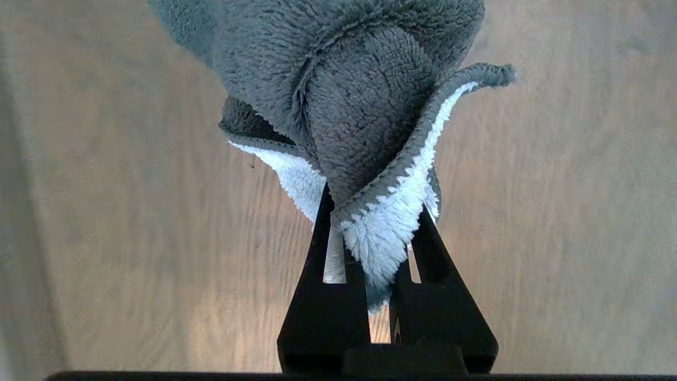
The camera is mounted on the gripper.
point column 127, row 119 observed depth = 28 cm.
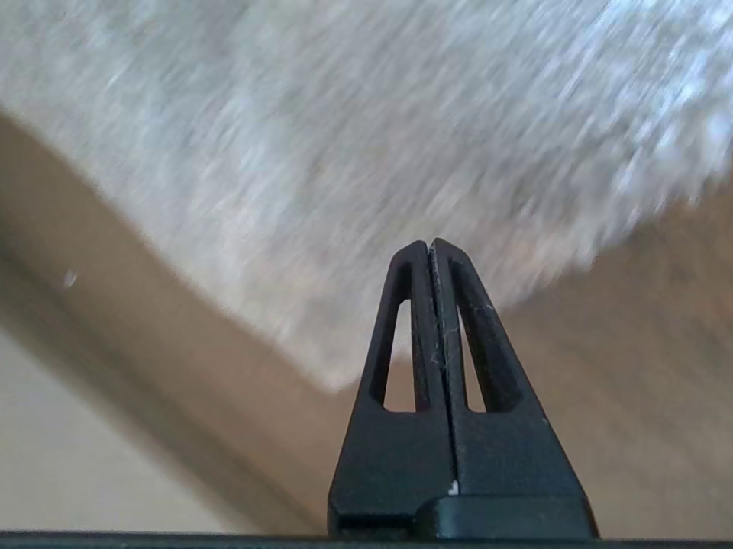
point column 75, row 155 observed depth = 30 cm.
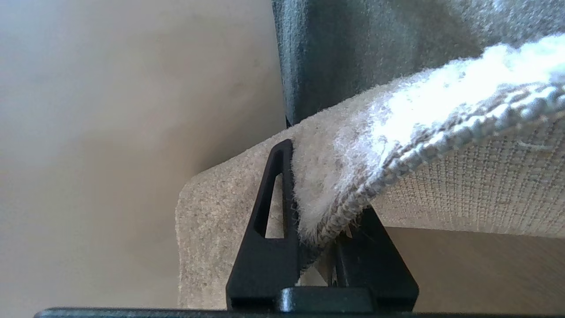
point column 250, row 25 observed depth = 20 cm.
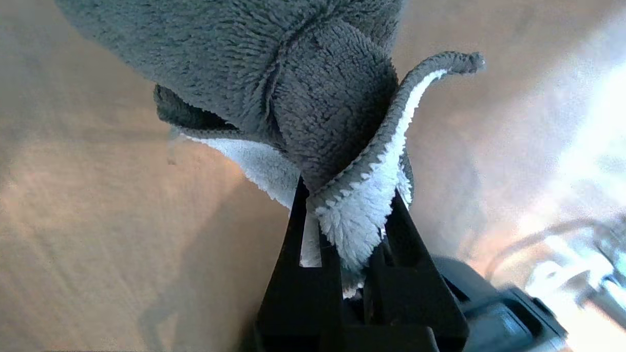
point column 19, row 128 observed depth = 27 cm.
